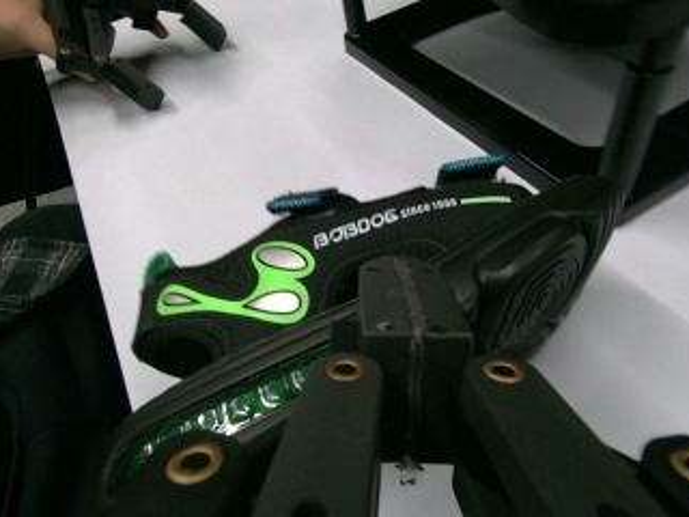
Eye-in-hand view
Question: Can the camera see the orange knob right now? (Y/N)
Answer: N

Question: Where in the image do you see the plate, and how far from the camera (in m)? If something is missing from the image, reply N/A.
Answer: N/A

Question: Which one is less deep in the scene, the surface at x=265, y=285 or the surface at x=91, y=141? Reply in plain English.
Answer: The surface at x=265, y=285 and the surface at x=91, y=141 differ in depth, and the closer of them is the surface at x=265, y=285.

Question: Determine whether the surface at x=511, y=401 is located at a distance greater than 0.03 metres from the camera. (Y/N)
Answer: Y

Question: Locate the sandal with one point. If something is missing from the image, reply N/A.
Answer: x=326, y=268

